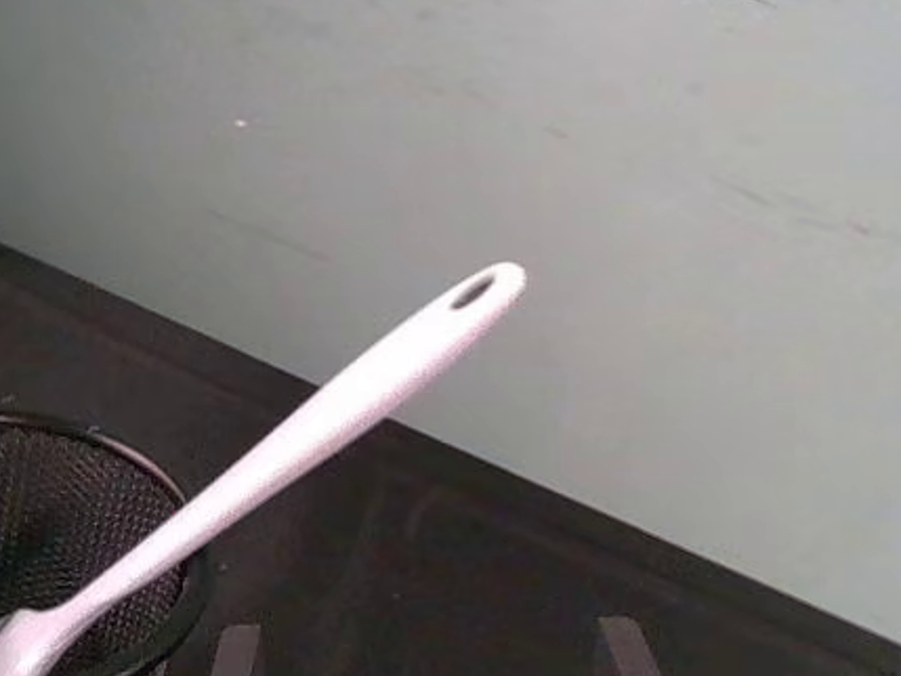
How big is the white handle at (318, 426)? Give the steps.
Real span ~ 12.5 cm
Edge pixels: (78, 614), (522, 269)
Span in the image = sqrt((522 - 78)**2 + (614 - 269)**2) = 562 px
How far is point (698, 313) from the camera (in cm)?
68.9
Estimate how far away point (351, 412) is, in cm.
16.7
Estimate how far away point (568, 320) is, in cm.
72.3
